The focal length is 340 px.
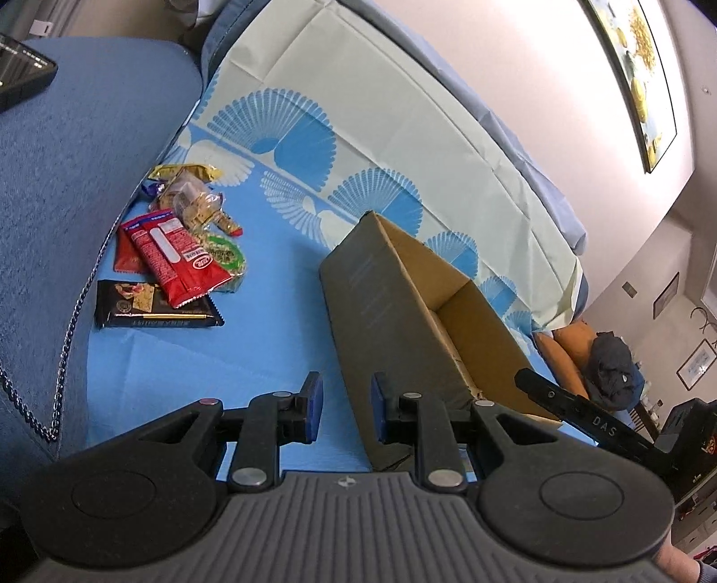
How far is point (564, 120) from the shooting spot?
917mm

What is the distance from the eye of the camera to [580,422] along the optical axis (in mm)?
194

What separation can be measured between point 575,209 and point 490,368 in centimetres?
114.2

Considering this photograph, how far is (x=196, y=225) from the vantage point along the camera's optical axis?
356 millimetres

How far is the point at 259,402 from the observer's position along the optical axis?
0.328 feet

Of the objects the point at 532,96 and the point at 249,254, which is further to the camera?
the point at 532,96

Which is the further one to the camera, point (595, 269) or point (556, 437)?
point (595, 269)

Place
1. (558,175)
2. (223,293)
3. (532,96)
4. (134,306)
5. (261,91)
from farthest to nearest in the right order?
1. (558,175)
2. (532,96)
3. (261,91)
4. (223,293)
5. (134,306)

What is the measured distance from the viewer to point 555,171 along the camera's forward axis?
1.05 meters

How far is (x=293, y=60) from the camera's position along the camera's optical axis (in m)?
0.52

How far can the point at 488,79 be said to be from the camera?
0.77m

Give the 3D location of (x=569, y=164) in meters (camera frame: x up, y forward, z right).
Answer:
(0.549, 1.049, 0.886)

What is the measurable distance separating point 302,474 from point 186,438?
3.1cm

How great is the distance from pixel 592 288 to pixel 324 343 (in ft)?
6.63

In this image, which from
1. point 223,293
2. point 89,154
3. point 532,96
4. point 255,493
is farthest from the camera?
point 532,96

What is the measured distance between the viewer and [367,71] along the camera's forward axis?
1.922ft

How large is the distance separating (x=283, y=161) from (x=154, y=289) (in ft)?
1.51

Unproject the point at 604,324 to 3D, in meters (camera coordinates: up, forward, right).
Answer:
(-0.232, 2.487, 2.415)

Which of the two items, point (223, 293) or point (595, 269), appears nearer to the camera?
point (223, 293)

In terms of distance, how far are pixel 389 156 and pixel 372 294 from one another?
450 millimetres

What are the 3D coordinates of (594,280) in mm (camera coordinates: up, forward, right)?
(122, 1636, 1493)

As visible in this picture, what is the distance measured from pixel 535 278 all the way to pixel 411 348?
3.582 ft

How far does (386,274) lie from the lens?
0.40 metres
